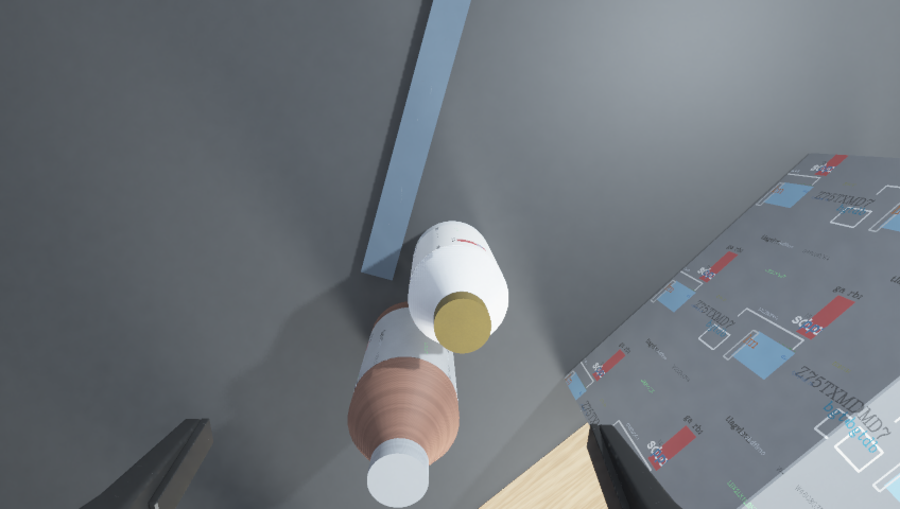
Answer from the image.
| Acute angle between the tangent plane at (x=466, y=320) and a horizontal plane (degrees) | 0 |
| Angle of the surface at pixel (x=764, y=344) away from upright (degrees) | 0 |
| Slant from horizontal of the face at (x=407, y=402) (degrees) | 61 |
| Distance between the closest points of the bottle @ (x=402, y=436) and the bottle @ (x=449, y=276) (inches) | 0.5 |
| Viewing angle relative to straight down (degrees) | 13 |
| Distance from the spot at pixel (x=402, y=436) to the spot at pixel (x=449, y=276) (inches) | 3.5 |
